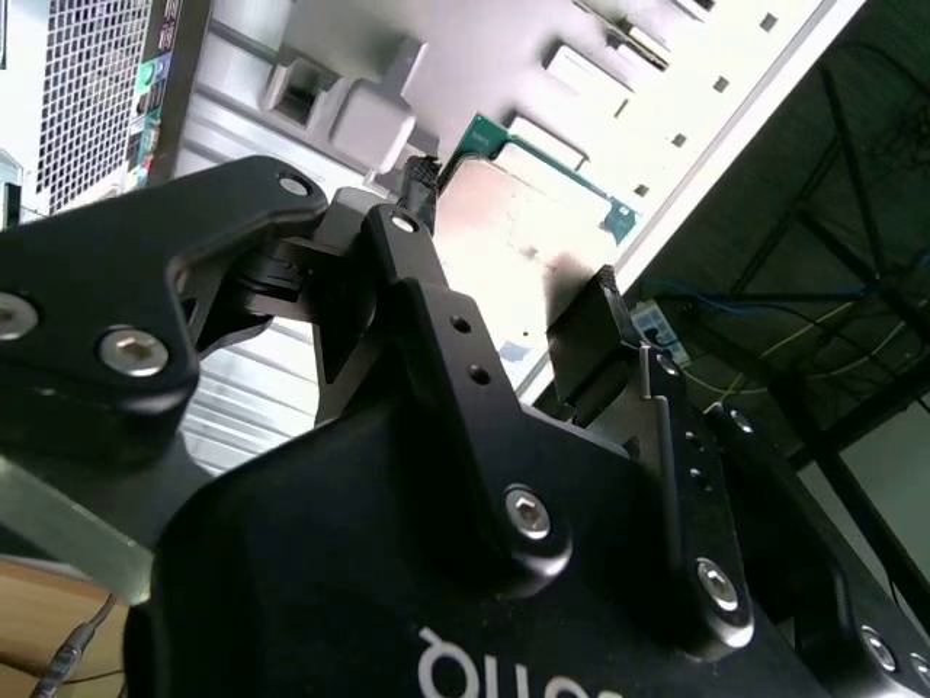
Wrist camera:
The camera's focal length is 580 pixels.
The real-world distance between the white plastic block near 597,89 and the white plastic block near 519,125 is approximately 5.1 cm.
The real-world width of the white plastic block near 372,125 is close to 2.9 cm.
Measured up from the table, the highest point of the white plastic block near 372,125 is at 14.3 cm.
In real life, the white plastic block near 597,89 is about 5.1 cm long.
